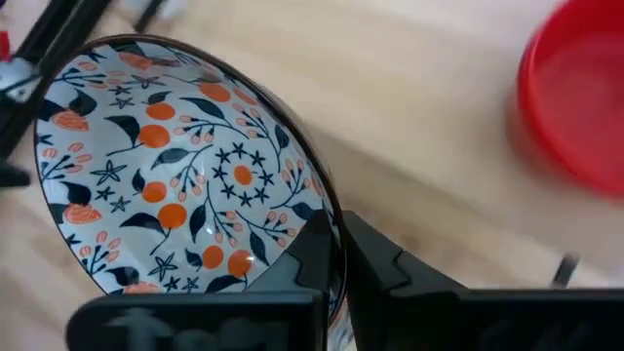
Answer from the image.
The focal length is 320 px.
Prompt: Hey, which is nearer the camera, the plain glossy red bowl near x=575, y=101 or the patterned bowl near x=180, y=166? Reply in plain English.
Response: The nearer one is the patterned bowl.

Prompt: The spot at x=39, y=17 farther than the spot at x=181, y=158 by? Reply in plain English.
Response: 0.335 m more distance.

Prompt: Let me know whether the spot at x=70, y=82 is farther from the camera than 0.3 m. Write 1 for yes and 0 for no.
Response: 0

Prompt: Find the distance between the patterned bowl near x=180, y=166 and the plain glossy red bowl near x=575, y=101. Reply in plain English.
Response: I'd say 0.226 m.

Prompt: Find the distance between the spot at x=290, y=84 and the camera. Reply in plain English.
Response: The camera is 0.235 m from the spot at x=290, y=84.

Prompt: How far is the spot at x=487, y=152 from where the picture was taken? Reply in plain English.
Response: It's about 0.200 m away.

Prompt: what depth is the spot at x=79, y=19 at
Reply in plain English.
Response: About 0.469 m from the camera.

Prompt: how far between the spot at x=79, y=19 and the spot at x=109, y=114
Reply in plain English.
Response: Looks like 0.471 m.

